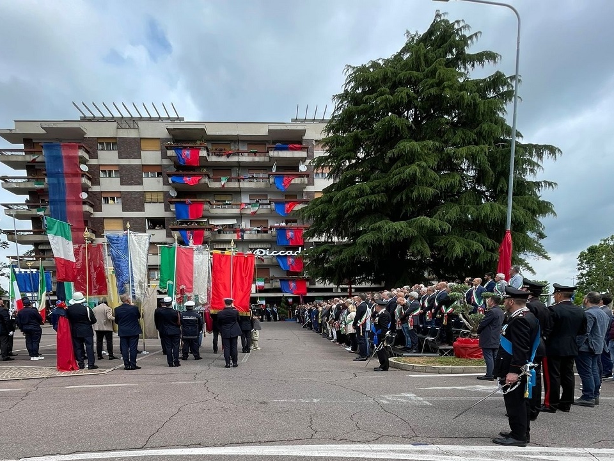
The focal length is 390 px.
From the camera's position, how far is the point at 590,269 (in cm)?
4924

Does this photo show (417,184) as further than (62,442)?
Yes

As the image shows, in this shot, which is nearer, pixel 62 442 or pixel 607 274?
pixel 62 442

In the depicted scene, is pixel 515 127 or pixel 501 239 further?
pixel 501 239

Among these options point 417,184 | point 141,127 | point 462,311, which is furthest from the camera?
point 141,127

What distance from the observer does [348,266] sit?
77.4 ft

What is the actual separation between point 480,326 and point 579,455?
3.69 meters

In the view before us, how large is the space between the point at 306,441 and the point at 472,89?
70.2 feet

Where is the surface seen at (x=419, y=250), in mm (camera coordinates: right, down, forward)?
(5673, 981, 19720)

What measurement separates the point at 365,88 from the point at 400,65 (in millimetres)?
2299

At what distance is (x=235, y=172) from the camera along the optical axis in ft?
138

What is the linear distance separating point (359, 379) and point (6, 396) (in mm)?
6615

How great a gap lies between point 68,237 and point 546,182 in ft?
79.1

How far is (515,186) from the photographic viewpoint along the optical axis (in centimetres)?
2197

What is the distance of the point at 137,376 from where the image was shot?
27.4ft

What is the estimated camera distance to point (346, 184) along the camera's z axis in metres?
24.0

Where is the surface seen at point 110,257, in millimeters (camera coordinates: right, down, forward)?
(-5690, 787, 10990)

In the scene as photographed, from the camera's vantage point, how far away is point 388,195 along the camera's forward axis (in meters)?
22.2

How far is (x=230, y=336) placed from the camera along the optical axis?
9.53 m

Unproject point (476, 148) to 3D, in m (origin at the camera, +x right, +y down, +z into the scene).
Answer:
(8.52, -4.12, 19.85)

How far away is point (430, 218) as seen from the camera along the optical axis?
19.9 metres

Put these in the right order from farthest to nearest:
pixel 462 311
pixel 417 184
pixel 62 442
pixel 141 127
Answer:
pixel 141 127 → pixel 417 184 → pixel 462 311 → pixel 62 442

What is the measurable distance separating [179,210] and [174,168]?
4.90 m
